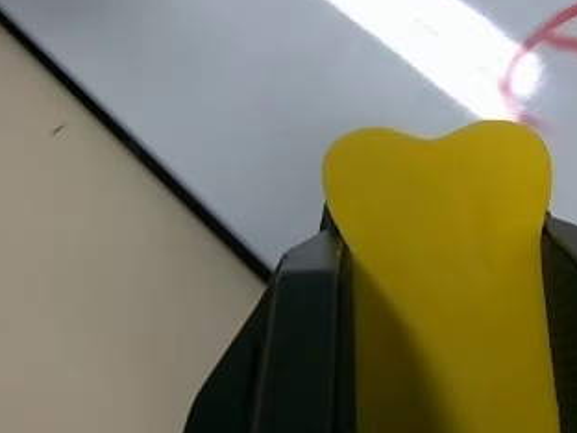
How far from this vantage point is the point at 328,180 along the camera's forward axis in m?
0.10

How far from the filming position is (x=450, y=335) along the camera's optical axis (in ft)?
0.29

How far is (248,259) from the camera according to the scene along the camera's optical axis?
0.673ft

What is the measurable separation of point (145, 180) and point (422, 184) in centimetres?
14.1

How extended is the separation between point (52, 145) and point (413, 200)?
16.5cm

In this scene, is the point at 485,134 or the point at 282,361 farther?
the point at 485,134

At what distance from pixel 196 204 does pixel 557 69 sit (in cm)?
10.6

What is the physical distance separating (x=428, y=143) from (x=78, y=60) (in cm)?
16.1

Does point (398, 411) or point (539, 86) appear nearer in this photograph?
point (398, 411)

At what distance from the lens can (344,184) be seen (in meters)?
0.10

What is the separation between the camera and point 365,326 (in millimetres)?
90

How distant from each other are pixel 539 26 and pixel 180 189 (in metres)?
0.11

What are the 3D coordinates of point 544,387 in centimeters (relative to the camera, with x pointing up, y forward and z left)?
(-2.1, 8.6, -3.1)

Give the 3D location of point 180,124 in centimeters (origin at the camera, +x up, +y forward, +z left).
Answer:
(2.7, 21.5, 3.1)

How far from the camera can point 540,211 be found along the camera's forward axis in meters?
0.09

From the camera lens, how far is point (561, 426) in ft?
0.27

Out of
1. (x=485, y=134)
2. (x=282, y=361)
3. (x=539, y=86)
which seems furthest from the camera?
(x=539, y=86)

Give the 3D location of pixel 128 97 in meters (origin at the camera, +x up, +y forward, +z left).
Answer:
(0.036, 0.223, 0.047)

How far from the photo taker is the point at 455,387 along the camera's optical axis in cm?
8.7

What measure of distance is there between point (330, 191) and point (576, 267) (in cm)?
3.4

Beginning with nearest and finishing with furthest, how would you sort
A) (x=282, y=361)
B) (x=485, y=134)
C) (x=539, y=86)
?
1. (x=282, y=361)
2. (x=485, y=134)
3. (x=539, y=86)

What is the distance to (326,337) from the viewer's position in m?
0.07
